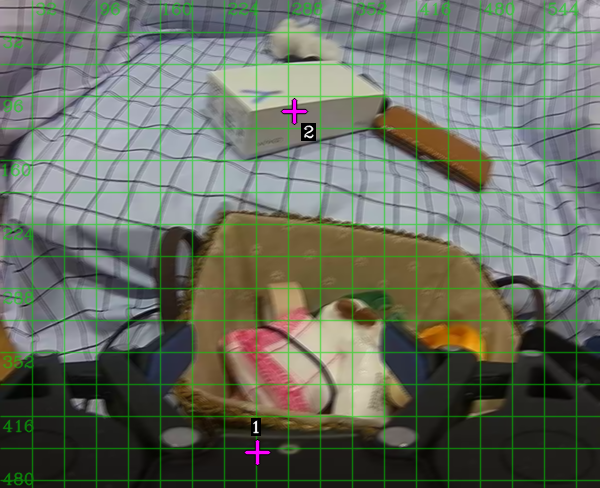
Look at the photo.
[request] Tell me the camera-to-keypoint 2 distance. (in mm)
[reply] 324 millimeters
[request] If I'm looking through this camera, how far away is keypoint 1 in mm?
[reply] 56 millimeters
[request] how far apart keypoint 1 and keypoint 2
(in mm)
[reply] 310 millimeters
